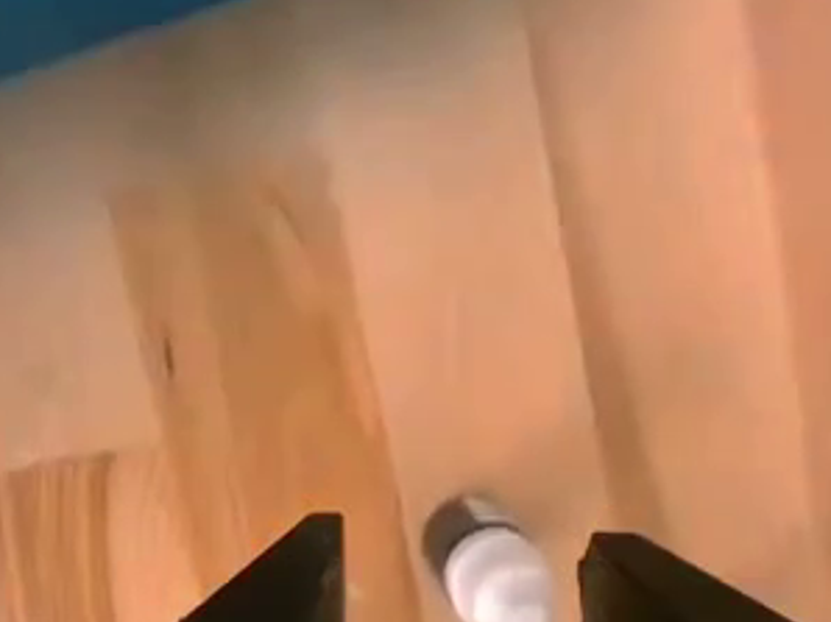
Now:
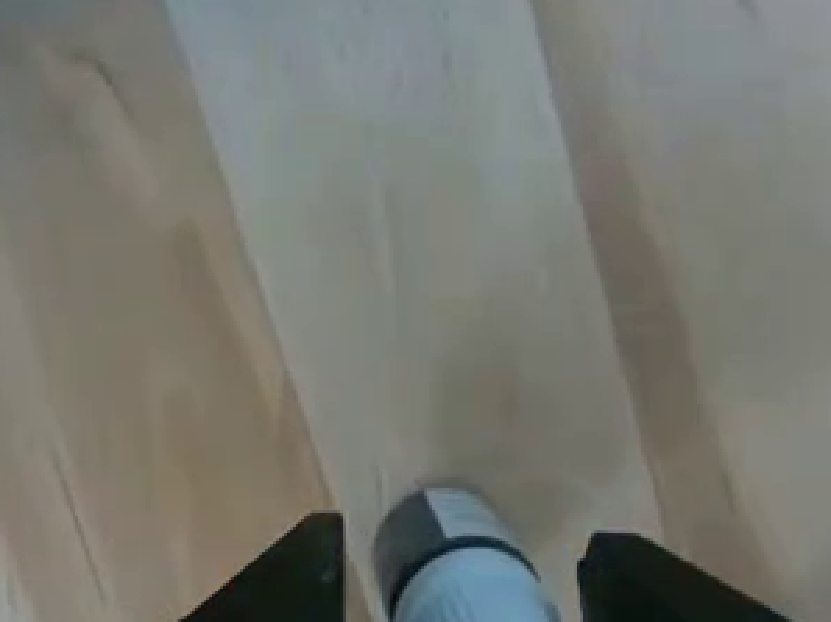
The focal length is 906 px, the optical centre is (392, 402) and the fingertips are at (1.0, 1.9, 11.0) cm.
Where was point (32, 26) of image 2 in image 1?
[243, 178]
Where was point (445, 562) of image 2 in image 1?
[485, 530]
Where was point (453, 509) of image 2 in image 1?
[482, 506]
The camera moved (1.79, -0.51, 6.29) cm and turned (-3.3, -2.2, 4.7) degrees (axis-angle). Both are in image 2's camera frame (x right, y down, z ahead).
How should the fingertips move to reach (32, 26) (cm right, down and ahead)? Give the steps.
Match in image 1: (243, 178)
Lens distortion: small
Corrected for the turn = (243, 178) rotated by (3.3, 2.2, -4.7) degrees = (256, 135)
Parallax in x = 256 - 32 = 224 px
Pixels from centre = 256 - 392 = -136 px
Depth = (focal length * move right - pixels from centre * move ahead) / parallax = (906 * 1.79 - (-136) * 6.29) / 224 = (1621.74 - (-855.44)) / 224 = 2477.18 / 224 = 11.1 cm
Right of the camera = (x - centre x) * depth / focal length = (32 - 392) * 11.1 / 906 = -4.4 cm
Down from the camera = (y - centre y) * depth / focal length = (26 - 402) * 11.1 / 906 = -4.6 cm
Offset = (right, down, depth) - fingertips = (-4.4, -4.6, 11.1) - (1.0, 1.9, 11.0) = (-5.4, -6.5, 0.1) cm
Between the fingers? no
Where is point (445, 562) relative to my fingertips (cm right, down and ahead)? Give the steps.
Match in image 1: (485, 530)
Lens distortion: small
Corrected for the turn = (485, 530) rotated by (3.3, 2.2, -4.7) degrees = (528, 468)
Parallax in y = 468 - 562 = -94 px
Pixels from centre = 468 - 402 = 66 px
Depth = (focal length * move down - pixels from centre * move ahead) / parallax = (906 * (-0.51) - 66 * 6.29) / (-94) = (-462.06 - 415.14) / (-94) = -877.2 / (-94) = 9.3 cm
Right of the camera = (x - centre x) * depth / focal length = (445 - 392) * 9.3 / 906 = 0.5 cm
Down from the camera = (y - centre y) * depth / focal length = (562 - 402) * 9.3 / 906 = 1.6 cm
Offset = (right, down, depth) - fingertips = (0.5, 1.6, 9.3) - (1.0, 1.9, 11.0) = (-0.5, -0.3, -1.7) cm
Between the fingers? yes
